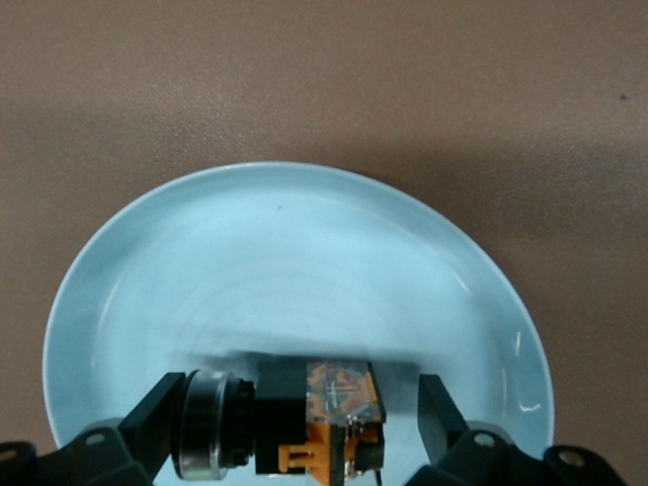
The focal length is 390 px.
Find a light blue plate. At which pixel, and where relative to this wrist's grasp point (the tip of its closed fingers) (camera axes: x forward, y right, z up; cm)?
(253,253), offset (-2.2, -1.6, 6.0)

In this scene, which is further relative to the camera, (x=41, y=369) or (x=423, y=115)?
(x=41, y=369)

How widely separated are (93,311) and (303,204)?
3.60 inches

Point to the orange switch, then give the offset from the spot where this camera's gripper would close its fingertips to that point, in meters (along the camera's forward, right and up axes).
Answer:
(314,415), offset (-0.044, 0.006, 0.010)

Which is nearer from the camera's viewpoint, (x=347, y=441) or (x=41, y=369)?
(x=347, y=441)

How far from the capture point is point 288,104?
13.6 cm

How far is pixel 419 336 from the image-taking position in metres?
0.14

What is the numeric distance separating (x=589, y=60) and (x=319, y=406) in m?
0.14

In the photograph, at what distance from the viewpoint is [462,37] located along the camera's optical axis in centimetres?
12.5

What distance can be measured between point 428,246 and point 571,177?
0.05 meters

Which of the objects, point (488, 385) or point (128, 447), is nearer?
point (128, 447)

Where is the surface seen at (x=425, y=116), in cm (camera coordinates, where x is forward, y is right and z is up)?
(13.2, 3.3, 4.4)

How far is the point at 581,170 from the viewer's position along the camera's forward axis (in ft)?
0.43

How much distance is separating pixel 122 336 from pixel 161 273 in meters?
0.03

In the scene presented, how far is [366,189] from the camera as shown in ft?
0.40

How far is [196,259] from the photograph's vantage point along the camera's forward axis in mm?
145

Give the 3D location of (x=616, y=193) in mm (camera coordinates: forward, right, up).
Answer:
(131, 97, 18)

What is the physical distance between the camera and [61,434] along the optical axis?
0.498ft

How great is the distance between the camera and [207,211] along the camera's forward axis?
137 mm
